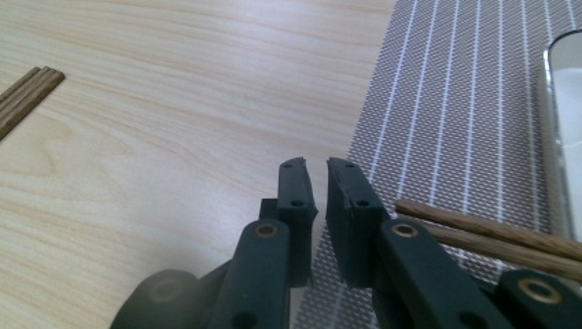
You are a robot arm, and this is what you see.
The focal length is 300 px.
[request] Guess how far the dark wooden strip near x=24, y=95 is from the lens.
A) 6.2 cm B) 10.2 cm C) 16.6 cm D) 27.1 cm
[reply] C) 16.6 cm
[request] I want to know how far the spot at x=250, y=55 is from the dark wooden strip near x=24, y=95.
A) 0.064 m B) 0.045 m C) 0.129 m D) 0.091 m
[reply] C) 0.129 m
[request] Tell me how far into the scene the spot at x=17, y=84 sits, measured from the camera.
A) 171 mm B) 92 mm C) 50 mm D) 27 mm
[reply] A) 171 mm
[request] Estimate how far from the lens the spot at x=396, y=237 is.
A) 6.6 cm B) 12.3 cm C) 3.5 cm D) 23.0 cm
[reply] A) 6.6 cm
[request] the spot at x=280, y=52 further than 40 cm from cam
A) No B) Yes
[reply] A) No
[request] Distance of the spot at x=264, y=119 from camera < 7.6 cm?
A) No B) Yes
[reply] A) No
